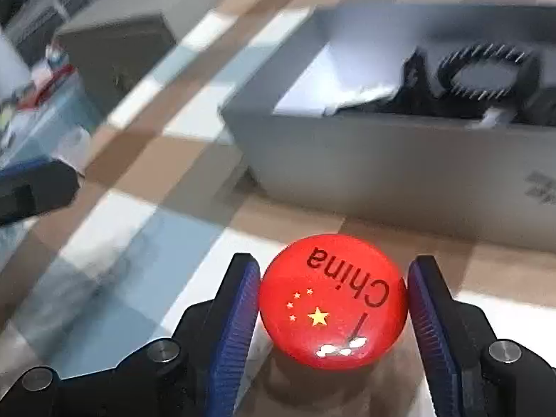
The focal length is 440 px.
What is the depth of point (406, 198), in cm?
17.4
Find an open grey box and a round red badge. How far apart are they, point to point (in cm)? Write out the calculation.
Open grey box: at (437, 171), depth ≈ 15.5 cm
Round red badge: at (333, 310), depth ≈ 11.3 cm
Gap in the image plane ≈ 5.1 cm
Depth gap = 15.5 - 11.3 = 4.2 cm
Straight-line distance = √(gap in the image plane² + depth gap²) = √(5.1² + 4.2²) = 6.6 cm
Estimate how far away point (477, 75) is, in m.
0.211
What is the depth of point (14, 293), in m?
0.240
